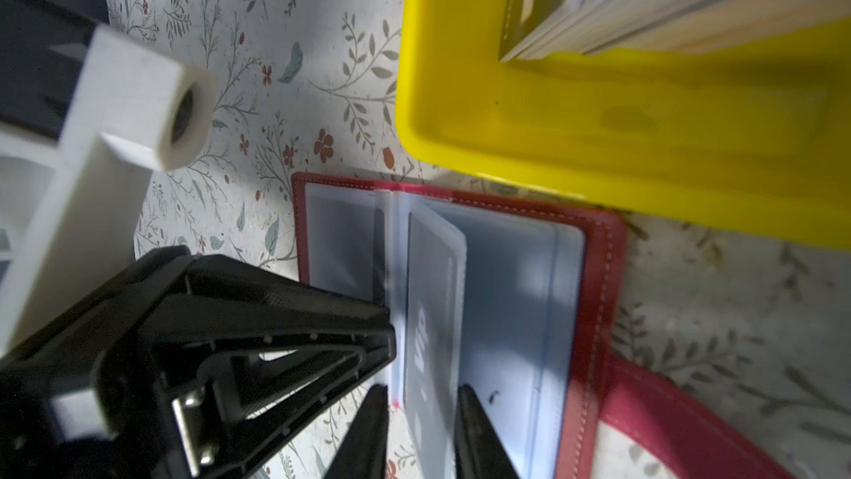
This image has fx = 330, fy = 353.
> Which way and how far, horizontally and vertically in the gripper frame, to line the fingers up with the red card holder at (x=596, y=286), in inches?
2.0 to the right / 1.1 up
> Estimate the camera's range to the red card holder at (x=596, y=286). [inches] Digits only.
3.8
